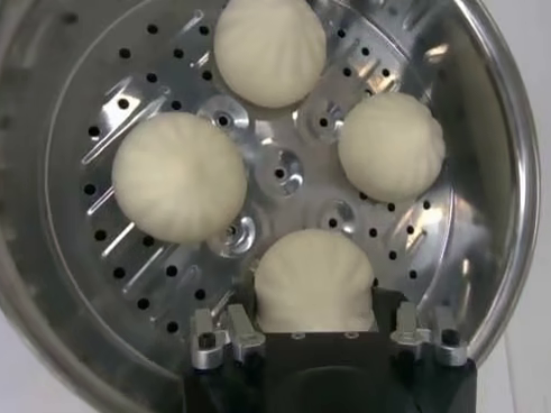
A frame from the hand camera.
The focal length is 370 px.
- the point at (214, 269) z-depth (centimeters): 24
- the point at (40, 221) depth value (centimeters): 21
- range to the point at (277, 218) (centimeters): 25
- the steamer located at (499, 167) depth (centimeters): 23
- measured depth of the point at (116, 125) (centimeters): 24
